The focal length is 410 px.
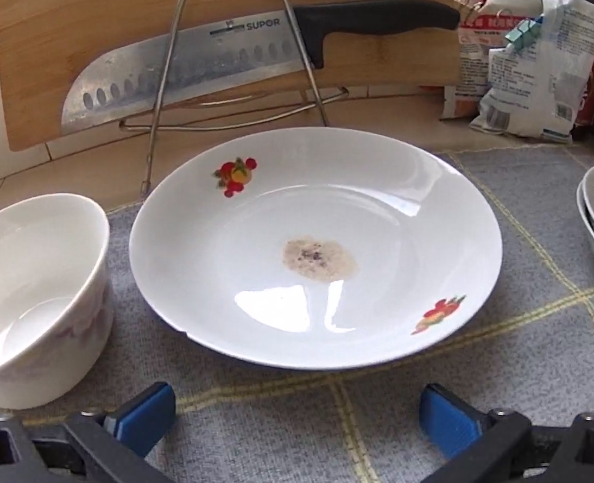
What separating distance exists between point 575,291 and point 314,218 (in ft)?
0.526

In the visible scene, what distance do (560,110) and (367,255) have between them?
0.274 m

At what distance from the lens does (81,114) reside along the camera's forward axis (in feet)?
0.797

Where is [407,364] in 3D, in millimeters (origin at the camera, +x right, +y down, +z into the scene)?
(48, 52, 164)

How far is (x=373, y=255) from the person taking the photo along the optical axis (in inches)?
8.26

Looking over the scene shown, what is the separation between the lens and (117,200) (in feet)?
0.896

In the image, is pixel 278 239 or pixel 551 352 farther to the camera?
pixel 278 239

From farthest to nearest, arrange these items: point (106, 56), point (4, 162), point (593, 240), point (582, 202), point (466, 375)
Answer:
point (4, 162) > point (106, 56) > point (582, 202) > point (593, 240) > point (466, 375)

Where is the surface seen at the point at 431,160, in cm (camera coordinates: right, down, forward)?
(8.2, -5.1, 23.5)

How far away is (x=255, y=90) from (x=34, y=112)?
16.1 centimetres

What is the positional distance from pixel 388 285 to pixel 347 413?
6.9 cm

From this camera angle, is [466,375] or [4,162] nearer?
[466,375]

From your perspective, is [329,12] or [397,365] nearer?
[397,365]

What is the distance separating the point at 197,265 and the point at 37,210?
0.093 m

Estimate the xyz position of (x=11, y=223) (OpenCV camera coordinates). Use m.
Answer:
(-0.151, -0.015, 0.176)

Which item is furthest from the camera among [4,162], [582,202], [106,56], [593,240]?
[4,162]

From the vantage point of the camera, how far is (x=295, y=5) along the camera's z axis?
0.246 m

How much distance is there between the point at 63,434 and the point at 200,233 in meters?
0.153

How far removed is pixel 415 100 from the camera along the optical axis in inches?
15.93

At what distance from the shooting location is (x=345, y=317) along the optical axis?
0.590ft

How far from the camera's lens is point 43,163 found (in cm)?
34.4

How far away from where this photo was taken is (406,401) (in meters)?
0.151

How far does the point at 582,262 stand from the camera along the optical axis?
0.211 metres
